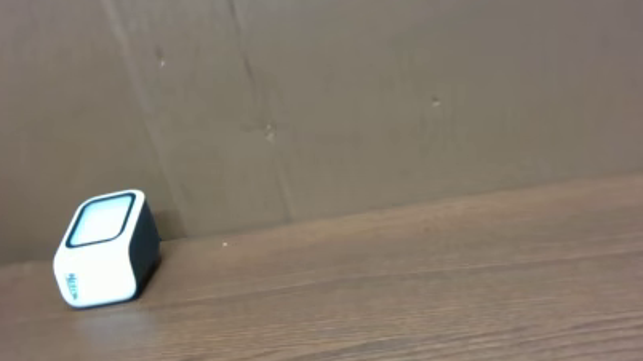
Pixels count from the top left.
[request] If this picture were projected onto a translucent screen, which side would the white barcode scanner be on for someone watching from behind it: right or left?
[reply] Right
[request] To move the white barcode scanner off the picture by the shortest route, should it be slid right or left?
[reply] Left
